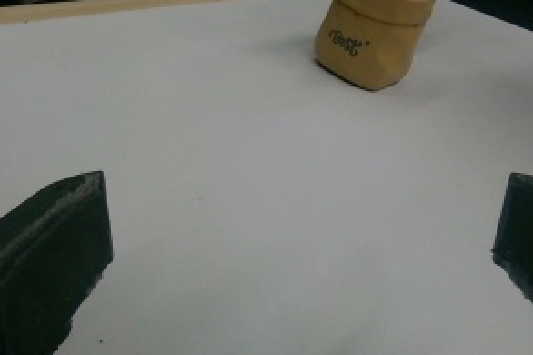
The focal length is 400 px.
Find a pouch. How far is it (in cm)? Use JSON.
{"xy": [373, 24], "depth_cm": 30.1}
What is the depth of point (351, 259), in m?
0.191
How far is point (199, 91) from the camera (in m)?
0.289
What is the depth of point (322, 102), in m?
0.306
